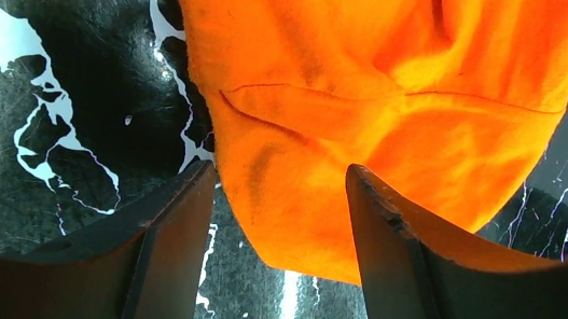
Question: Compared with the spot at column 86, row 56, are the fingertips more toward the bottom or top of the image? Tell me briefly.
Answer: The fingertips are closer to the bottom edge than the spot at column 86, row 56.

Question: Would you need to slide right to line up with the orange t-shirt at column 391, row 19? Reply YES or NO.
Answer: YES

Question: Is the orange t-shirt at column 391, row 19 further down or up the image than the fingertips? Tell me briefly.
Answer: The orange t-shirt at column 391, row 19 is further up in the image.

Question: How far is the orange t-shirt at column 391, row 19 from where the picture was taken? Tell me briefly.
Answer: 16.2cm.

